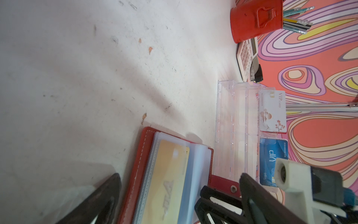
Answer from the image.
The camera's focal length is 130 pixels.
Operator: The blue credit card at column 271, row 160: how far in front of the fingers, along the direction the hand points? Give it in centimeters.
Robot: About 12.5cm.
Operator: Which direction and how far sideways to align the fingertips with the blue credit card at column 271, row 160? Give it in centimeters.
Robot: Something like 19.1cm to the right.
